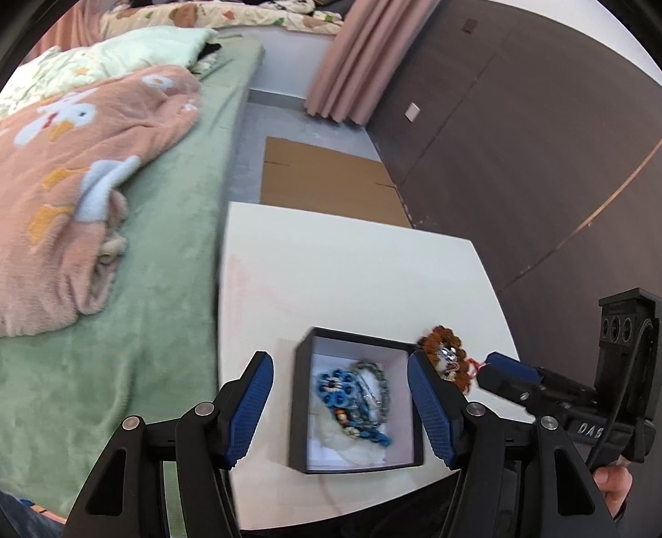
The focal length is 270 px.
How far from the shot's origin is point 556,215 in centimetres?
55.1

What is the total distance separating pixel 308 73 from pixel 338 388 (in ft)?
5.61

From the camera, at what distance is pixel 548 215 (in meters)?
0.58

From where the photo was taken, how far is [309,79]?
4.455 feet

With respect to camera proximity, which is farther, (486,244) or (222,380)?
(486,244)

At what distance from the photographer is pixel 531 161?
622 mm

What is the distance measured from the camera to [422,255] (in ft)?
1.31

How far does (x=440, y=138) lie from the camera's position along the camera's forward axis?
40.07 inches

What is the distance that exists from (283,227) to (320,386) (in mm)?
196

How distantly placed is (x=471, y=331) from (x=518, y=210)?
0.58 m

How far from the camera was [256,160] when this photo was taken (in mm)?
1096

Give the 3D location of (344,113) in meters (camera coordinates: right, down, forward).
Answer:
(0.076, -0.953, 1.453)

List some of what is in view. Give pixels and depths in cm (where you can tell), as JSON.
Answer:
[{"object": "black jewelry box", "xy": [298, 401], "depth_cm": 19.2}, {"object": "green sheet", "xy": [153, 262], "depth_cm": 24.4}, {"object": "white table", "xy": [345, 270], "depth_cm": 32.8}, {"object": "pink blanket", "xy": [66, 174]}, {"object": "brown bead bracelet", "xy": [441, 353]}, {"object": "dark wall panel", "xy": [533, 148], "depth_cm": 60.7}]

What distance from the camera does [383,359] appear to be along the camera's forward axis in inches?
10.05

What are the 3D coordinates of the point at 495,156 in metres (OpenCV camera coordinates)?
(0.571, -0.407, 0.757)

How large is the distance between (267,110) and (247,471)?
1711 mm

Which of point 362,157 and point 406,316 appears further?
point 362,157

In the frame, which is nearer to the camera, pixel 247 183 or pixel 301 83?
pixel 247 183
